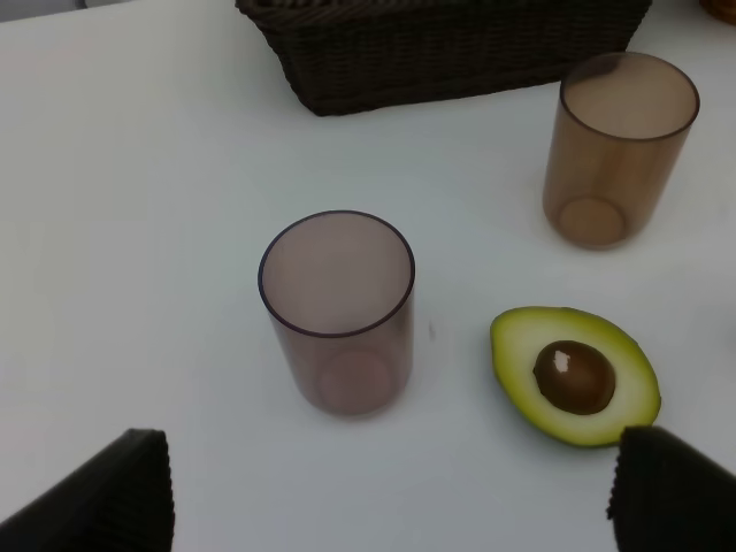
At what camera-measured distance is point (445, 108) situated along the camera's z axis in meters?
0.520

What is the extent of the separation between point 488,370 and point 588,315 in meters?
0.063

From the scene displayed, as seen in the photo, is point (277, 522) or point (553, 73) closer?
point (277, 522)

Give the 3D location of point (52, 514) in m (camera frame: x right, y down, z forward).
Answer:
(-0.038, 0.029, 0.085)

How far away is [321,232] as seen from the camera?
13.65 inches

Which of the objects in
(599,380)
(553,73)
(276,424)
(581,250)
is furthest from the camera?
(553,73)

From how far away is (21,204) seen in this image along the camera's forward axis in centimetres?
48.8

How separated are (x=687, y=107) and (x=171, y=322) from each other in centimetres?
31.4

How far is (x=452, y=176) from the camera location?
0.482m

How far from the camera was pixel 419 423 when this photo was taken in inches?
14.96

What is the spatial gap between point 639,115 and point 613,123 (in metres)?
0.016

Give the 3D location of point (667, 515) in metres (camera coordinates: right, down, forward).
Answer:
(0.042, 0.034, 0.100)

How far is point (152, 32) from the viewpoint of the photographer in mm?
592

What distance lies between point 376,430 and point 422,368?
4.5 centimetres

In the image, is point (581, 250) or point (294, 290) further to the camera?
point (581, 250)

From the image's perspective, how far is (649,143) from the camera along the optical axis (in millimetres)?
349

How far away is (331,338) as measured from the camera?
11.83 inches
